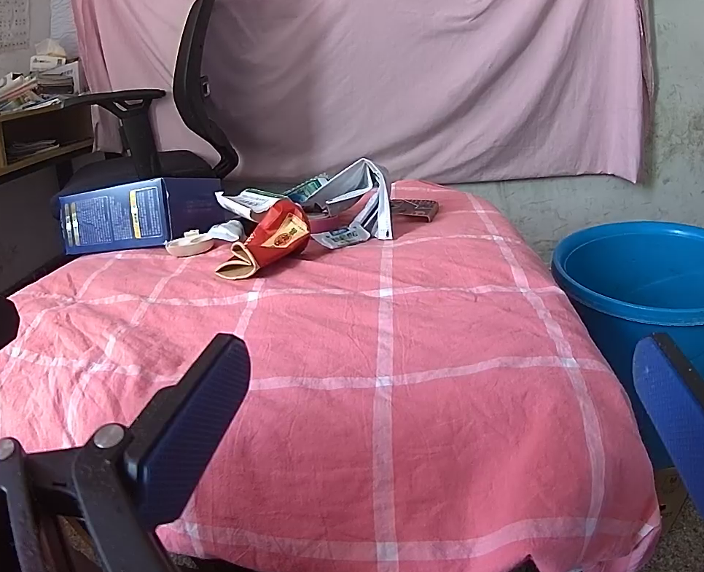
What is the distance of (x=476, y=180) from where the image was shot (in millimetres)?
1224

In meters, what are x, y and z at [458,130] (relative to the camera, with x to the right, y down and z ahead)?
(0.288, -0.428, 1.156)

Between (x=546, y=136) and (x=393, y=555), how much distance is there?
1230 millimetres

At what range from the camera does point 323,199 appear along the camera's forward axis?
44.8 centimetres

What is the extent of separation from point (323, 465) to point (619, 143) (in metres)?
1.266

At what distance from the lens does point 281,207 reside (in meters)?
0.399

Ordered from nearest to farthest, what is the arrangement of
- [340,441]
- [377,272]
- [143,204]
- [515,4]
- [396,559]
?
1. [396,559]
2. [340,441]
3. [377,272]
4. [143,204]
5. [515,4]

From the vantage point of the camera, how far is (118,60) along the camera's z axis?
1.187 m

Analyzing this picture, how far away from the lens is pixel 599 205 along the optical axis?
122.3cm

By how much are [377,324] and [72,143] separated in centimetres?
135.0

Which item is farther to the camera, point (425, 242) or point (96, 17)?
point (96, 17)

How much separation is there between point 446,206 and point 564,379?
33.2 cm

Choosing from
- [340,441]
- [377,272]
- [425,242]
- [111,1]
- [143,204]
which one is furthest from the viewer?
[111,1]

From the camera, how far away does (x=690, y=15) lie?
0.886 m

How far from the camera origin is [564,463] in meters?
0.168

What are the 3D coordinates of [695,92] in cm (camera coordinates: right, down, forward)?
(106.7, -58.1, 99.6)

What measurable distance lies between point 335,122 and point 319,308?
1.009 metres

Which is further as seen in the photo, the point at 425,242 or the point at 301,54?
the point at 301,54

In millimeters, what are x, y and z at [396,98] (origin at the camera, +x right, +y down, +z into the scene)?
(113, -510, 1143)

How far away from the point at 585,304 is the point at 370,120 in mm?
950

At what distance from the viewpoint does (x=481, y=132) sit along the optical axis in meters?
1.143

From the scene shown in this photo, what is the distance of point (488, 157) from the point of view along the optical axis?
1177mm

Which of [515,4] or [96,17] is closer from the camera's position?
[515,4]
